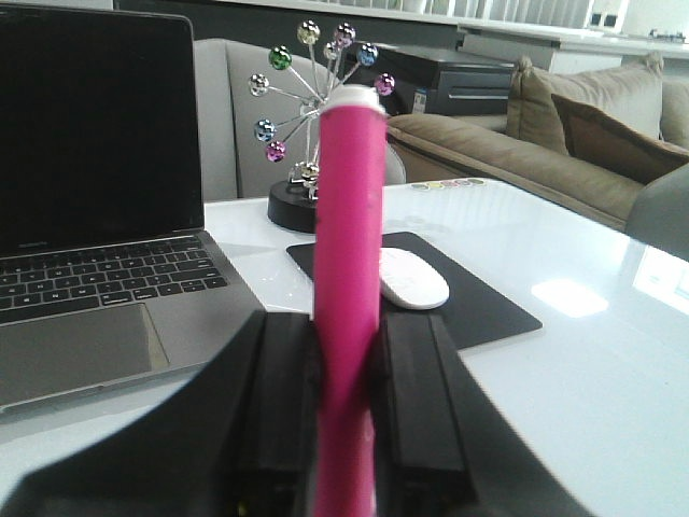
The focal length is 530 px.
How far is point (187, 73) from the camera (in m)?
0.502
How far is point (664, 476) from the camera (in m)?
0.322
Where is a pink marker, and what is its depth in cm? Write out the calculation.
Location: (352, 121)
Endpoints: (314, 300), (379, 302)
Apparent size = √((379 - 314)² + (302 - 300)²) = 65 px
True size ≈ 1.4 cm
Depth = focal length · true size / apparent size = 530 · 1.4 / 65 = 11.4 cm
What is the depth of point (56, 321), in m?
0.381
